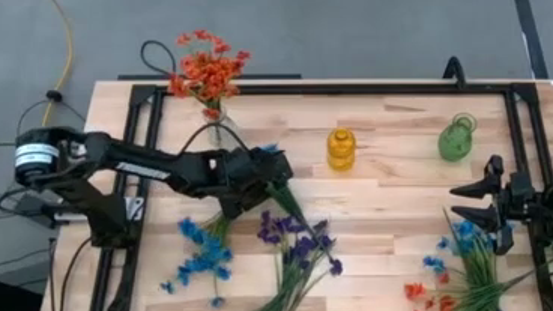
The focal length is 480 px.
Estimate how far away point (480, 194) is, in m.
0.901
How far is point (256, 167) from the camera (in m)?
0.859
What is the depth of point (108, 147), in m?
0.710
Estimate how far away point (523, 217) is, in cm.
84.9
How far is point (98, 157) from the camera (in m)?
0.699
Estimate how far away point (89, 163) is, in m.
0.693
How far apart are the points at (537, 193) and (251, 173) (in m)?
0.514
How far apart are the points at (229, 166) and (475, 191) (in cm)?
45.8
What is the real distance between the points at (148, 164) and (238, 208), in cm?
29.0
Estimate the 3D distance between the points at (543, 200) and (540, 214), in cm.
2.5
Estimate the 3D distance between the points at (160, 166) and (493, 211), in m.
0.569
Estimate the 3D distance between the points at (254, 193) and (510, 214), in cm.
48.7
